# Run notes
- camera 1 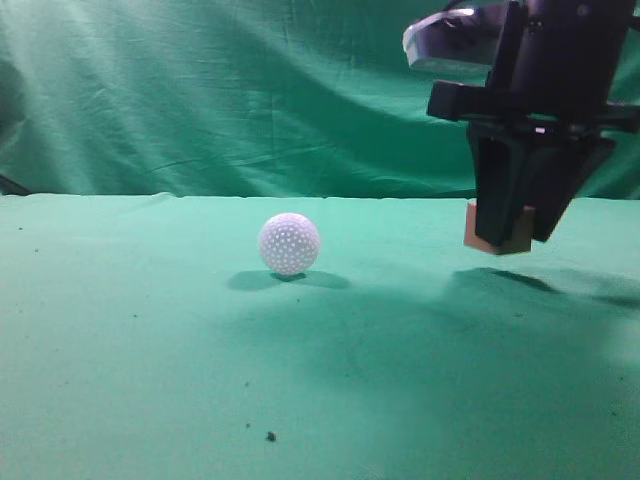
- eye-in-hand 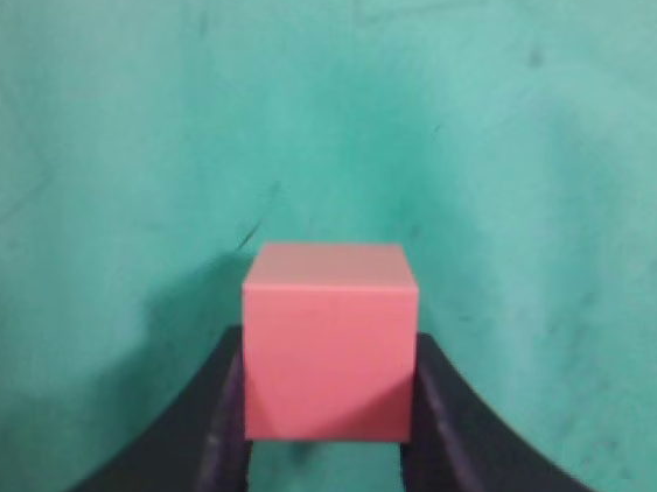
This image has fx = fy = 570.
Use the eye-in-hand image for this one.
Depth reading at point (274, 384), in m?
about 0.108 metres
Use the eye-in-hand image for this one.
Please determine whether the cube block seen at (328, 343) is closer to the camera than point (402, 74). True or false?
true
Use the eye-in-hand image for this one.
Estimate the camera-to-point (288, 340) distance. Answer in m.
about 0.107 metres
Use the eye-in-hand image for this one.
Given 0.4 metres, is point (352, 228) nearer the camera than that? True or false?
true
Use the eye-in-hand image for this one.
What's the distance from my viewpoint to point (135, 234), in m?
about 0.161 metres
